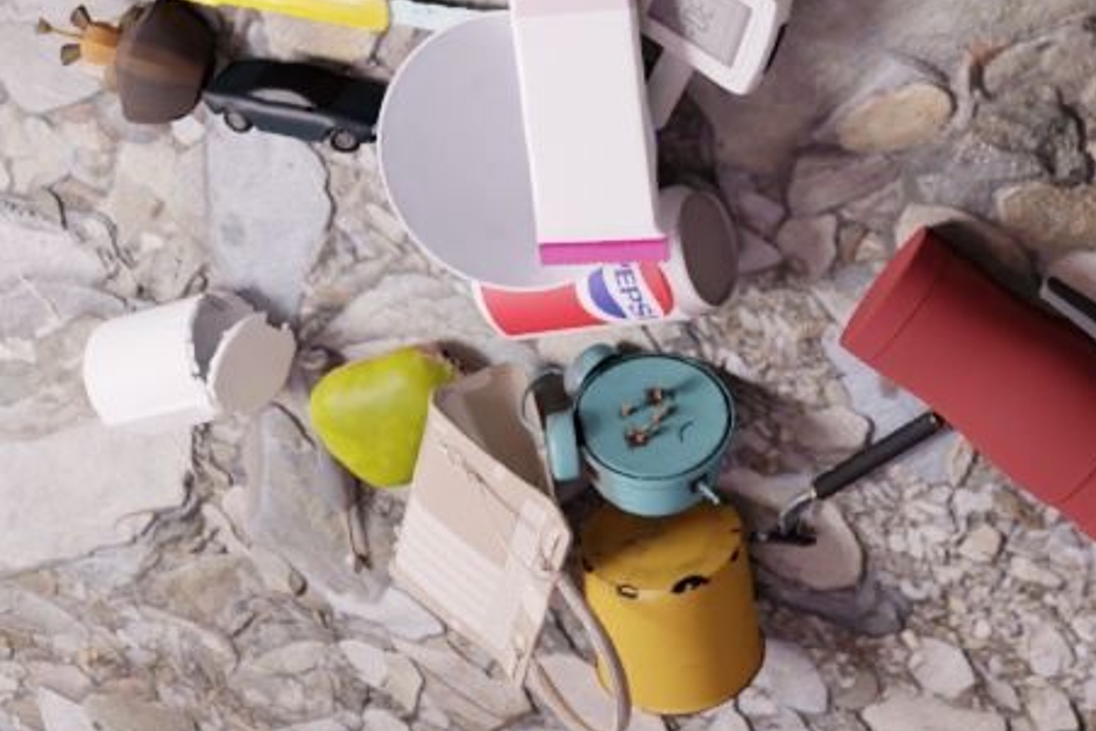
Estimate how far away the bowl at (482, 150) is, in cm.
114.9
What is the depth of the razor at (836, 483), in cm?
124.0
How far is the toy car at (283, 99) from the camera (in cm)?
123.3
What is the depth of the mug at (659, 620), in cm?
130.0
